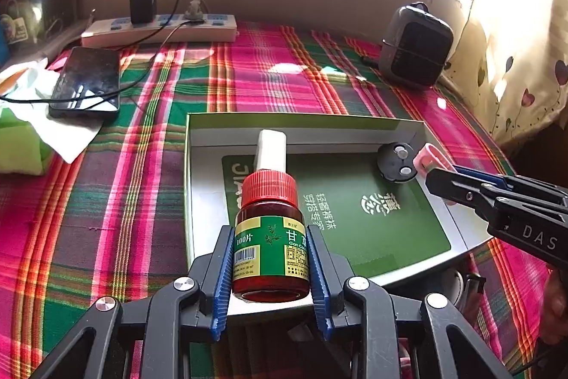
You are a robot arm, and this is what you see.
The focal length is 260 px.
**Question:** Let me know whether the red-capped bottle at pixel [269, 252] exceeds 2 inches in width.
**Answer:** nope

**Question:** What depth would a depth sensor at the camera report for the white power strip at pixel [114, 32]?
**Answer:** 12.5 inches

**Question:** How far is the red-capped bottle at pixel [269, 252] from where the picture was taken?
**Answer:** 3.7 inches

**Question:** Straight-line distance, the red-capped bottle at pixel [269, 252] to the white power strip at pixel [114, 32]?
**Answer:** 15.7 inches

